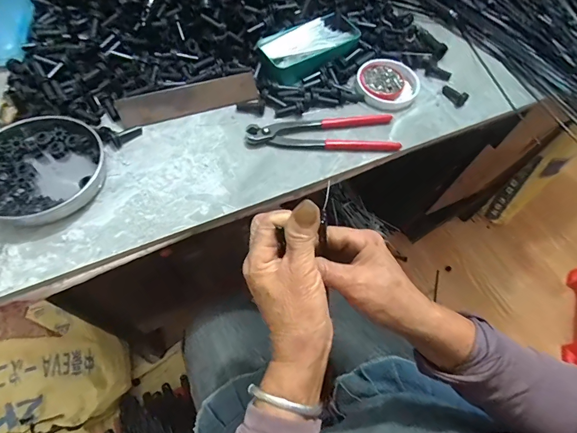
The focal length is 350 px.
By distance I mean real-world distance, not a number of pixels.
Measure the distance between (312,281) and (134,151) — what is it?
1.011ft

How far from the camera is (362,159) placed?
0.45 meters

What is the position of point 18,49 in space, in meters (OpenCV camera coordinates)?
(-0.386, -0.238, 0.499)

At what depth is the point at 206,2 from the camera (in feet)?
1.67

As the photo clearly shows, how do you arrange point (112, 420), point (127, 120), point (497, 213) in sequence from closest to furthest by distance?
point (127, 120), point (112, 420), point (497, 213)

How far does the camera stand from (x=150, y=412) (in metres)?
0.89

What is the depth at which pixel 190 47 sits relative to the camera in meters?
0.50

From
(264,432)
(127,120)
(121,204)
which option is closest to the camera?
(264,432)

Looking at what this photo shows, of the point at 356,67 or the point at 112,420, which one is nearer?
the point at 356,67

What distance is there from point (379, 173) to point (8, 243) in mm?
1151

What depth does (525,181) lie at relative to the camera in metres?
1.27

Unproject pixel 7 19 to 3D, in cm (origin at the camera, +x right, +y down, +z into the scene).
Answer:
(-41.1, -28.9, 51.1)

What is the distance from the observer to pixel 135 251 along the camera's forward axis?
381 mm

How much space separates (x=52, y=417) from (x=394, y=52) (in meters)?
1.06

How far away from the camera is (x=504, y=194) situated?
135.4 cm

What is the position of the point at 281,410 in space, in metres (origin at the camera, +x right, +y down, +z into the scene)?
(-0.005, 0.139, 0.250)

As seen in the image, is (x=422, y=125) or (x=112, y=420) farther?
(x=112, y=420)

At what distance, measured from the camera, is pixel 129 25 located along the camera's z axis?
1.652 ft

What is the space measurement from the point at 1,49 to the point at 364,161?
53.1 cm

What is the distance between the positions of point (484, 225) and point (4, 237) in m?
1.61

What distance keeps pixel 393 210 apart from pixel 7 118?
1.22 metres

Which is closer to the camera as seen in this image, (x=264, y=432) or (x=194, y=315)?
(x=264, y=432)

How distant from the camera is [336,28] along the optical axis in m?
0.55
